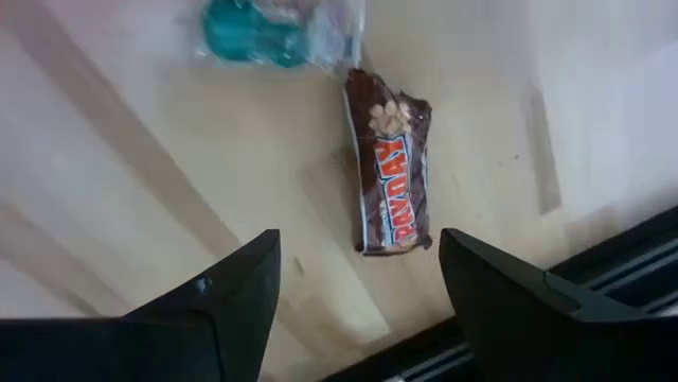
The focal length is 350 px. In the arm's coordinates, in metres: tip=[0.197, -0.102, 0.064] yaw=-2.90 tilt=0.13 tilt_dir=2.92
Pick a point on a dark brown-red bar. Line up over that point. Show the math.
Dark brown-red bar: at (391, 192)
Going straight down, the gripper lands at: (340, 166)
Gap right in the picture ≈ 0.021 m
Gap up in the picture ≈ -0.005 m
Picture right, in the arm's axes = (cos(yaw), sin(yaw)) = (cos(-2.90), sin(-2.90)) = (-0.971, -0.239)
Picture up, in the arm's axes = (-sin(yaw), cos(yaw)) = (0.239, -0.971)
Move = gap right × picture right + gap up × picture up = 0.021 × (-0.971, -0.239) + (-0.005) × (0.239, -0.971) = (-0.022, 0.000) m
Goal = tip + move = (0.197, -0.102) + (-0.022, 0.000) = (0.175, -0.102) m
Distance to move = √((-0.022)² + 0.000²) = 0.022 m
Lined up already (within 0.02 m)? 0.022 ≥ 0.02, so no
